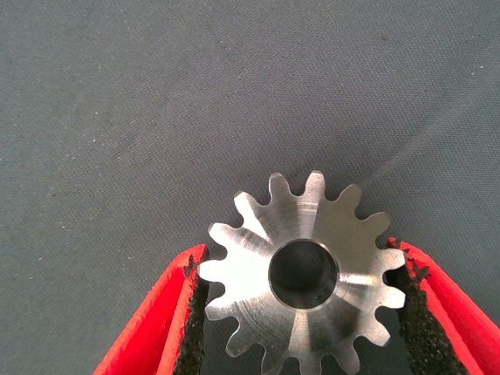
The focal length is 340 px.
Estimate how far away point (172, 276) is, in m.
0.074
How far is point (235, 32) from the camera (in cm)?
11.2
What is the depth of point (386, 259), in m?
0.077
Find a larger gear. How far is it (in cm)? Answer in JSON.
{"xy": [309, 317], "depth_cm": 7.5}
